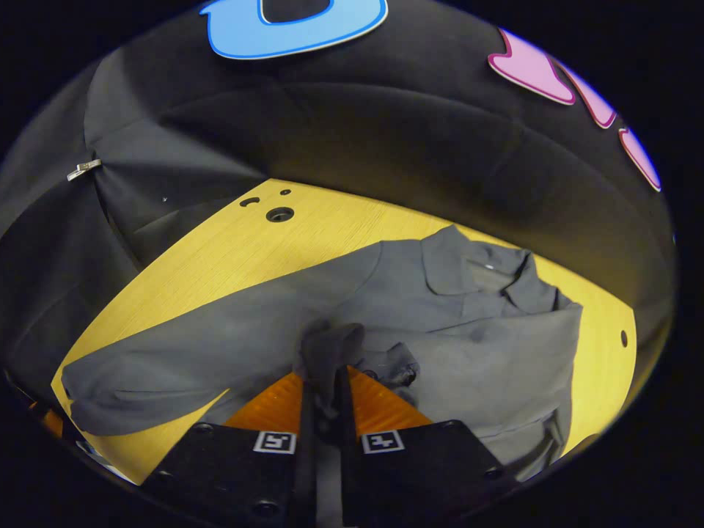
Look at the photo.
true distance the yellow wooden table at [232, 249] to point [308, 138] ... 0.255 m.
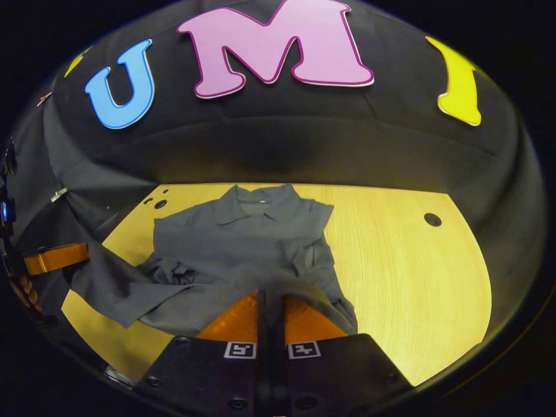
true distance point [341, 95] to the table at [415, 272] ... 0.404 m.
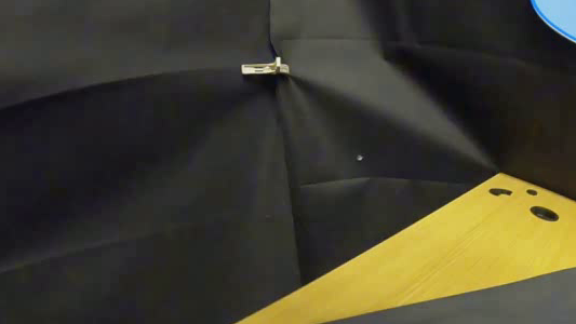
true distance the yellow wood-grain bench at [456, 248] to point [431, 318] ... 0.167 m.
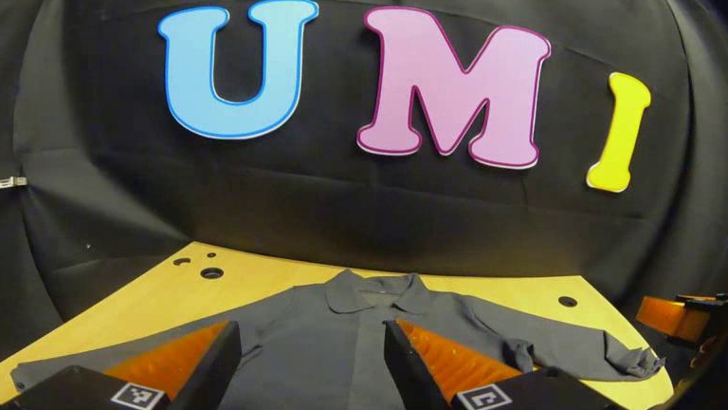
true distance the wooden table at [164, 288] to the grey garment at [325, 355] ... 0.359 m.
